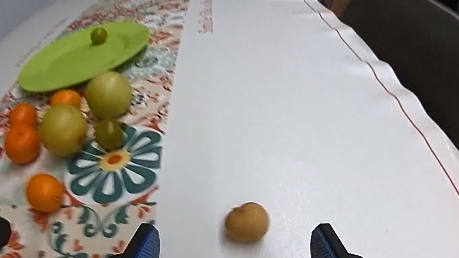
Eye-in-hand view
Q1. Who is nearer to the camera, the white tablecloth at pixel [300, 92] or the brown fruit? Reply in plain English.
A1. Between the white tablecloth and the brown fruit, the one closer to the camera is the brown fruit.

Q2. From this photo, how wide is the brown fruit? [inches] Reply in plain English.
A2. The brown fruit is roughly 1.1 inches across.

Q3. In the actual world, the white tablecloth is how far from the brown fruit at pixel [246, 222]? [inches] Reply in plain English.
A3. The estimated distance from the brown fruit to the white tablecloth is 7.2 inches.

